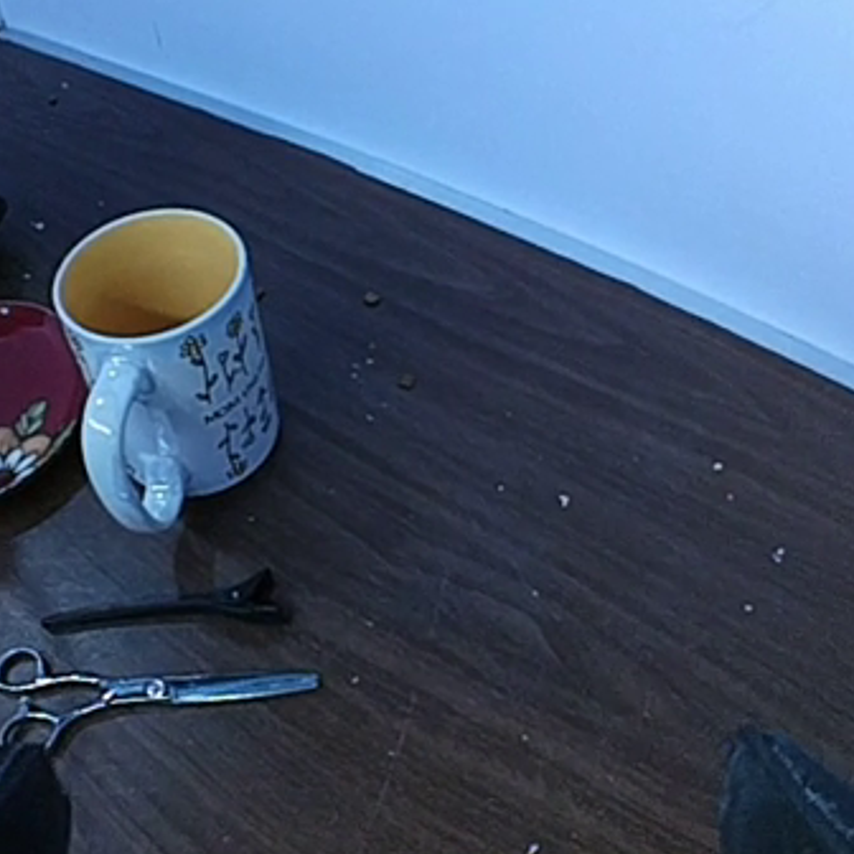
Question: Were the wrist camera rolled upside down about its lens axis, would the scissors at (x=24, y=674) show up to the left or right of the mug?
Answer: right

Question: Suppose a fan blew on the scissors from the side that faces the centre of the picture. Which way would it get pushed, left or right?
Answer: left

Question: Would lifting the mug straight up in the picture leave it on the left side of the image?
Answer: yes

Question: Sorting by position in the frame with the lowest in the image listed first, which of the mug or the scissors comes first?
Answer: the scissors

